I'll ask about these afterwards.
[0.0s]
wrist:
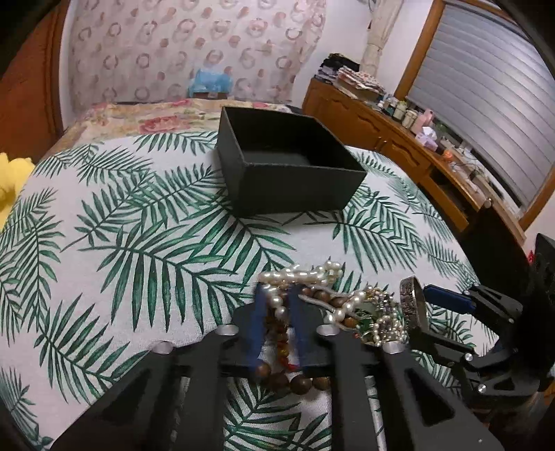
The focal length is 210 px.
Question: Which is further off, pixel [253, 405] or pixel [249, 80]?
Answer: Pixel [249, 80].

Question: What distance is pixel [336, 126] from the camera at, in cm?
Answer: Approximately 159.4 cm.

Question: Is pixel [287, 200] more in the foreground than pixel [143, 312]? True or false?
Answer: False.

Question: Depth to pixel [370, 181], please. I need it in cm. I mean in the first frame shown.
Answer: Approximately 31.0 cm.

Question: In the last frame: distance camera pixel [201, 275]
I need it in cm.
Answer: Approximately 14.4 cm.

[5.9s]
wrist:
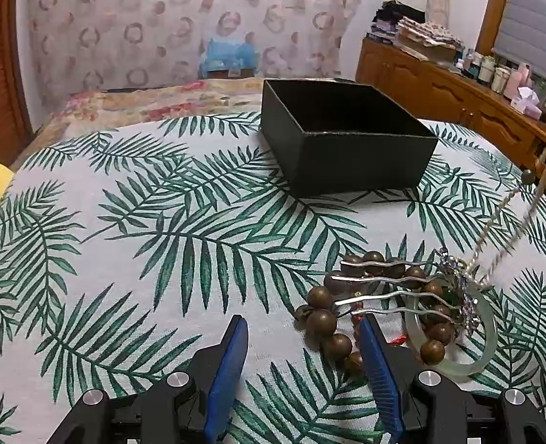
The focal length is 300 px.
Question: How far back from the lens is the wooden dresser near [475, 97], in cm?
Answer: Approximately 111.9 cm.

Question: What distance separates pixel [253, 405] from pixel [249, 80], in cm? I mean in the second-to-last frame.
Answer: Approximately 214.8 cm.

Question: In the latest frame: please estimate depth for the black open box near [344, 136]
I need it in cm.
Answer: Approximately 20.1 cm.

